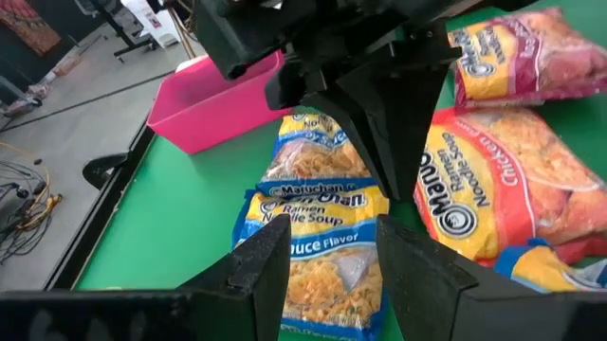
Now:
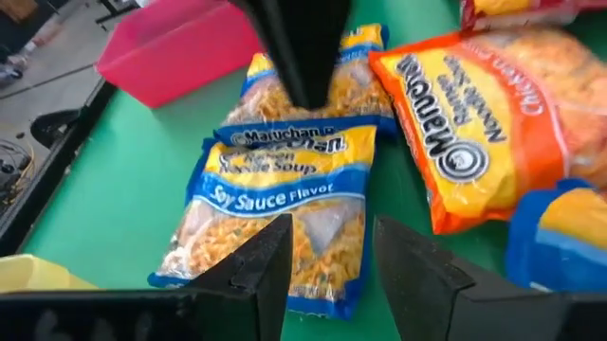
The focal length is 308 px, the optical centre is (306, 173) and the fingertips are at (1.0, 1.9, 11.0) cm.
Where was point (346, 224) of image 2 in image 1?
[369, 267]
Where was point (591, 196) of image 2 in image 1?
[548, 253]
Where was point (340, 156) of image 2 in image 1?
[362, 211]
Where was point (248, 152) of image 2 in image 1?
[285, 203]
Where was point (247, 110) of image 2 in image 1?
[284, 168]
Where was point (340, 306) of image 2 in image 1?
[366, 333]
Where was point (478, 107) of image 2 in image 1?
[469, 177]
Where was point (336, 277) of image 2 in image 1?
[362, 310]
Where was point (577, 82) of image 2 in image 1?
[542, 160]
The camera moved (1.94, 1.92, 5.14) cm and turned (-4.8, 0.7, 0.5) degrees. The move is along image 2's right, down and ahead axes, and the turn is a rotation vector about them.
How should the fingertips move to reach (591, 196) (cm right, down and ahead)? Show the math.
In image 1: (548, 253)
Lens distortion: small
With the camera's turn undone = (548, 253) rotated by (4.8, -0.7, -0.5) degrees = (538, 223)
Shift in x = 538 − 591 = -53 px
Pixels from centre = 538 − 306 = 232 px
Depth = (focal length × move right − pixels from centre × move ahead) / shift = (308 × 1.94 − 232 × 5.14) / (-53) = (597.52 − 1192.48) / (-53) = -594.96 / (-53) = 11.2 cm
Right of the camera = (x − centre x) × depth / focal length = (591 − 306) × 11.2 / 308 = 10.4 cm
Down from the camera = (y − centre y) × depth / focal length = (196 − 173) × 11.2 / 308 = 0.8 cm
From the fingertips = (right, down, depth) − fingertips = (10.4, 0.8, 11.2) − (1.0, 1.9, 11.0) = (9.4, -1.1, 0.2) cm
If I closed now, would that point be between the fingertips? no
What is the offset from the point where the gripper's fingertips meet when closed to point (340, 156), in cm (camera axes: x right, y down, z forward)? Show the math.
In image 1: (362, 211)
Lens distortion: small
With the camera's turn undone = (362, 211) rotated by (4.8, -0.7, -0.5) degrees = (358, 184)
Shift in y = 184 − 156 = 28 px
Pixels from centre = 184 − 173 = 11 px
Depth = (focal length × move down − pixels from centre × move ahead) / shift = (308 × 1.92 − 11 × 5.14) / 28 = (591.36 − 56.54) / 28 = 534.82 / 28 = 19.1 cm
Right of the camera = (x − centre x) × depth / focal length = (340 − 306) × 19.1 / 308 = 2.1 cm
Down from the camera = (y − centre y) × depth / focal length = (156 − 173) × 19.1 / 308 = -1.1 cm
From the fingertips = (right, down, depth) − fingertips = (2.1, -1.1, 19.1) − (1.0, 1.9, 11.0) = (1.1, -3.0, 8.1) cm
If I closed now, would that point be between the fingertips? no
